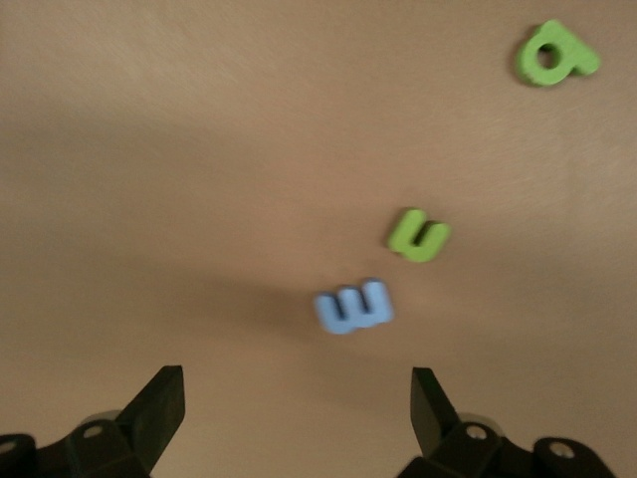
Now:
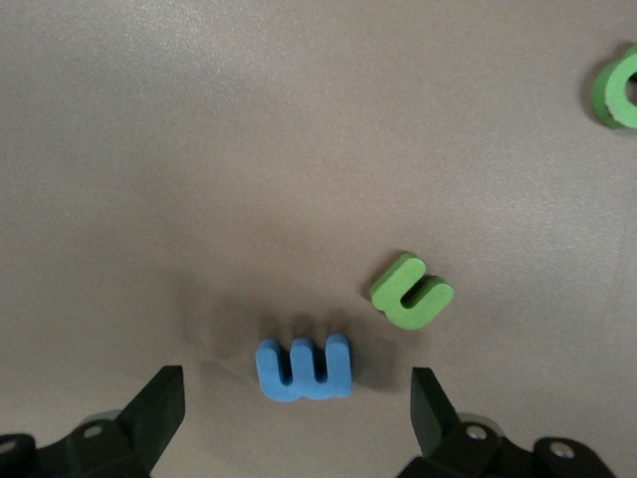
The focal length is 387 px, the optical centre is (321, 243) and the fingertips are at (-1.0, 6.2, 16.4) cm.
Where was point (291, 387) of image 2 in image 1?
[346, 322]
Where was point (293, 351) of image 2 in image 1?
[341, 294]
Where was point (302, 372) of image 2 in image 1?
[353, 309]
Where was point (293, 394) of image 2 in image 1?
[349, 327]
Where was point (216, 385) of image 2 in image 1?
[288, 332]
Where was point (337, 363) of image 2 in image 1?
[378, 297]
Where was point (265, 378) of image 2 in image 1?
[325, 320]
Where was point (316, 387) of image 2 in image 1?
[366, 318]
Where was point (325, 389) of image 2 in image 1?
[374, 318]
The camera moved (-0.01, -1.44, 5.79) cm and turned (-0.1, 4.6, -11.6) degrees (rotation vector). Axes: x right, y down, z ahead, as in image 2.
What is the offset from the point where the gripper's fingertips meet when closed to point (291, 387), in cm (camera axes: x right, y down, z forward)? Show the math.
In image 1: (346, 322)
Lens distortion: small
Corrected for the turn = (346, 322) rotated by (0.1, -4.6, 11.6) degrees = (299, 322)
Parallax in y = 322 − 387 = -65 px
Pixels from centre = 322 − 243 = 79 px
Depth = (focal length × move down − pixels from centre × move ahead) ÷ parallax = (387 × (-1.44) − 79 × 5.79) ÷ (-65) = (-557.28 − 457.41) ÷ (-65) = -1014.69 ÷ (-65) = 15.6 cm
Right of the camera = (x − centre x) × depth ÷ focal length = (291 − 321) × 15.6 ÷ 387 = -1.2 cm
Down from the camera = (y − centre y) × depth ÷ focal length = (387 − 243) × 15.6 ÷ 387 = 5.8 cm
Offset = (right, down, depth) − fingertips = (-1.2, 5.8, 15.6) − (-1.0, 6.2, 16.4) = (-0.2, -0.4, -0.8) cm
Between the fingers? yes
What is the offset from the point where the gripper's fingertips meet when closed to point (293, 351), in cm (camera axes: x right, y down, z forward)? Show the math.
In image 1: (341, 294)
Lens distortion: small
Corrected for the turn = (341, 294) rotated by (0.1, -4.6, 11.6) degrees = (300, 293)
Parallax in y = 293 − 351 = -58 px
Pixels from centre = 293 − 243 = 50 px
Depth = (focal length × move down − pixels from centre × move ahead) ÷ parallax = (387 × (-1.44) − 50 × 5.79) ÷ (-58) = (-557.28 − 289.5) ÷ (-58) = -846.78 ÷ (-58) = 14.6 cm
Right of the camera = (x − centre x) × depth ÷ focal length = (293 − 321) × 14.6 ÷ 387 = -1.1 cm
Down from the camera = (y − centre y) × depth ÷ focal length = (351 − 243) × 14.6 ÷ 387 = 4.1 cm
Offset = (right, down, depth) − fingertips = (-1.1, 4.1, 14.6) − (-1.0, 6.2, 16.4) = (-0.1, -2.1, -1.8) cm
Between the fingers? no
